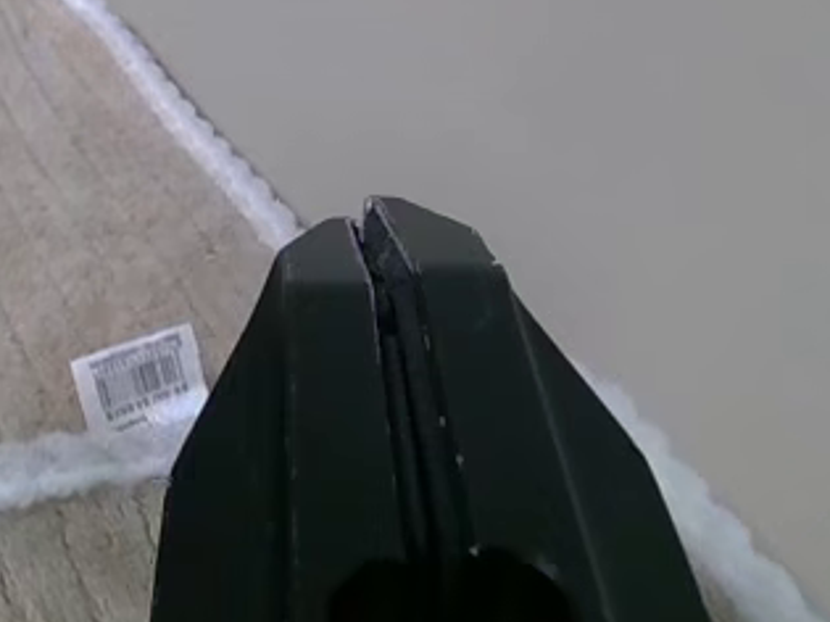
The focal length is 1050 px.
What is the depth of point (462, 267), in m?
0.08
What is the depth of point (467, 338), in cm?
7.1
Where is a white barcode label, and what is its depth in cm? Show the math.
Position in the image: (148, 380)
Opposite edges: (79, 397), (202, 367)
Size in pixels = sqrt((202 - 79)**2 + (397 - 367)**2) = 127 px
Real size ~ 2.5 cm
Distance from the camera = focal length * real size / size in pixels = 1050 * 2.5 / 127 = 20.7 cm
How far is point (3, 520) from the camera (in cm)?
18.1
